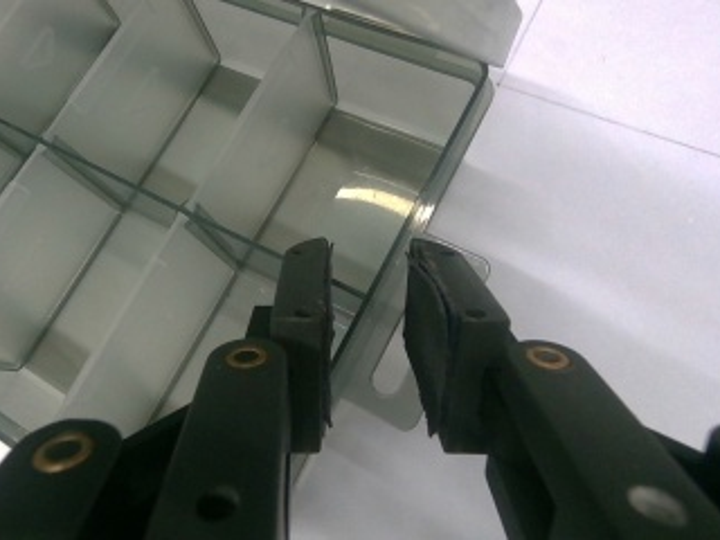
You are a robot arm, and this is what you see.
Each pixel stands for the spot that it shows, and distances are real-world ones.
Between pixel x=716, y=187 and pixel x=491, y=471, the distance is 12.4 cm.
For pixel x=457, y=374 versus pixel x=716, y=187, closer to the camera is pixel x=457, y=374.
Relative to the camera, pixel x=223, y=219 is deeper than pixel x=491, y=471 by 5.7 cm.
The depth at pixel x=118, y=199 is 15.3 cm.
The camera's distance to pixel x=259, y=235 comes out to 15.4 cm.
